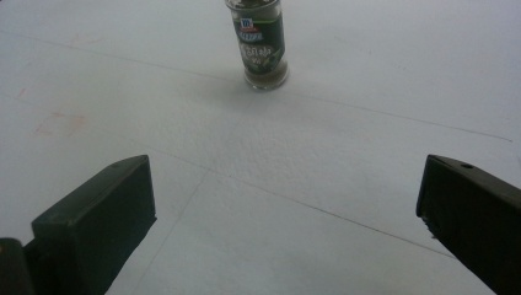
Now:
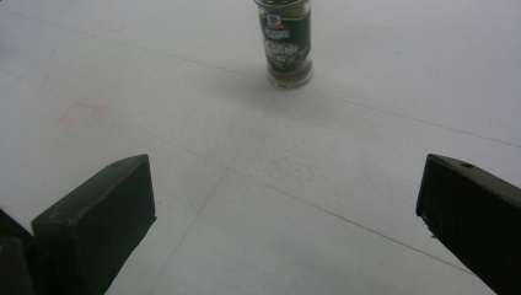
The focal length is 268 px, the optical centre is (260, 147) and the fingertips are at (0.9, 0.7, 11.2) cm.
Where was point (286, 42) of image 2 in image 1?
[260, 44]
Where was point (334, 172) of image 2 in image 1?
[312, 167]
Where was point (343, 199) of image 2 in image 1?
[322, 192]
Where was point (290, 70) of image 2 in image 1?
[266, 72]
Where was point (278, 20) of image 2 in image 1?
[250, 23]
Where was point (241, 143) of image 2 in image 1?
[221, 144]
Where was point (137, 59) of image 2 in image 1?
[115, 68]
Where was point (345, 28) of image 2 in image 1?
[318, 32]
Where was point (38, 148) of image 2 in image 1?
[15, 159]
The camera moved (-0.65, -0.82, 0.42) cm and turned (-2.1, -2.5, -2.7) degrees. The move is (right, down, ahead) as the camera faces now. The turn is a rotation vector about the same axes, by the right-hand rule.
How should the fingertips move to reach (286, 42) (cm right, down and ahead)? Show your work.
Match in image 1: (260, 44)
Lens distortion: small
Corrected for the turn = (260, 44) rotated by (2.1, 2.5, 2.7) degrees = (277, 33)
Parallax in x = 277 - 286 = -9 px, too small to triangulate
Depth ~ 19.3 cm
Right of the camera = (x - centre x) * depth / focal length = (286 - 260) * 19.3 / 268 = 1.9 cm
Down from the camera = (y - centre y) * depth / focal length = (42 - 147) * 19.3 / 268 = -7.6 cm
From the fingertips = (right, down, depth) - fingertips = (1.9, -7.6, 19.3) - (0.9, 0.7, 11.2) = (1.0, -8.3, 8.1) cm
If I closed now, would that point be between the fingertips? no
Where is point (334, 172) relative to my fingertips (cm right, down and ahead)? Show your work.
Match in image 1: (312, 167)
Lens distortion: small
Corrected for the turn = (312, 167) rotated by (2.1, 2.5, 2.7) degrees = (323, 160)
Parallax in y = 160 - 172 = -12 px
Pixels from centre = 160 - 147 = 13 px
Depth = (focal length * move down - pixels from centre * move ahead) / parallax = (268 * (-0.82) - 13 * 0.42) / (-12) = (-219.76 - 5.46) / (-12) = -225.22 / (-12) = 18.8 cm
Right of the camera = (x - centre x) * depth / focal length = (334 - 260) * 18.8 / 268 = 5.2 cm
Down from the camera = (y - centre y) * depth / focal length = (172 - 147) * 18.8 / 268 = 1.8 cm
From the fingertips = (right, down, depth) - fingertips = (5.2, 1.8, 18.8) - (0.9, 0.7, 11.2) = (4.3, 1.1, 7.6) cm
If I closed now, would that point be between the fingertips? no
